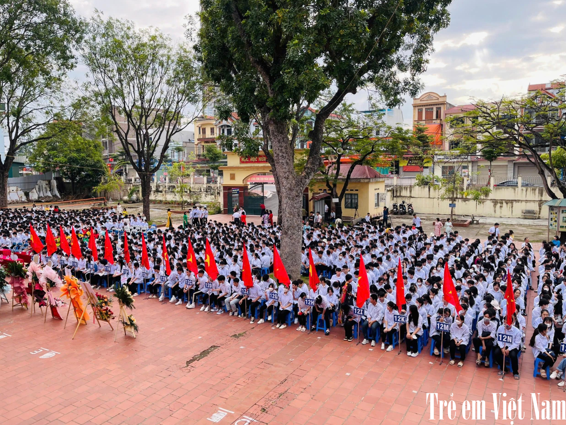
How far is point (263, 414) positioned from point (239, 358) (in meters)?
1.93

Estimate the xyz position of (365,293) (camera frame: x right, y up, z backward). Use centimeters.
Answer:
(168, -166, -865)

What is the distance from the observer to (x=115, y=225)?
2066cm

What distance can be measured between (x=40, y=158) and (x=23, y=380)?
38419 mm

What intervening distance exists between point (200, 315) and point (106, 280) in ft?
15.2

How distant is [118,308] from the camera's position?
37.5ft

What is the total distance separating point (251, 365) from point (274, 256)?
3017mm

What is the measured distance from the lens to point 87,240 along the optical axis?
55.6 ft

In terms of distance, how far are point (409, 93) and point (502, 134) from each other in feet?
29.9

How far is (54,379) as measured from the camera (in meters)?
7.45

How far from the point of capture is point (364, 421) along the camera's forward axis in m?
6.04

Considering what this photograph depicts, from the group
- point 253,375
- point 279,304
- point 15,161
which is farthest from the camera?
point 15,161

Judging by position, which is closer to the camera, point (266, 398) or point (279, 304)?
point (266, 398)

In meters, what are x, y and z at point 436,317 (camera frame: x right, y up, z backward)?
(2.92, -2.00, -8.04)

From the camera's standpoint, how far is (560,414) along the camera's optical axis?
19.9ft

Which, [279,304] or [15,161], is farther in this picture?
[15,161]

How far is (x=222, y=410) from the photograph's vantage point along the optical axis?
6374mm

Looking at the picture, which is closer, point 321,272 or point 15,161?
point 321,272

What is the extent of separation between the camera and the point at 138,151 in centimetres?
2449

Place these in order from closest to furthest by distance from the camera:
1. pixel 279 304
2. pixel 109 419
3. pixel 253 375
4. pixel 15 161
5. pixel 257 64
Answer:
pixel 109 419 < pixel 253 375 < pixel 279 304 < pixel 257 64 < pixel 15 161

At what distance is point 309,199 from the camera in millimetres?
26311

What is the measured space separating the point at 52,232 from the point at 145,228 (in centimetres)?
502

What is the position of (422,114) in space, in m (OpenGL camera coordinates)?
(14.39, 10.09, -43.53)
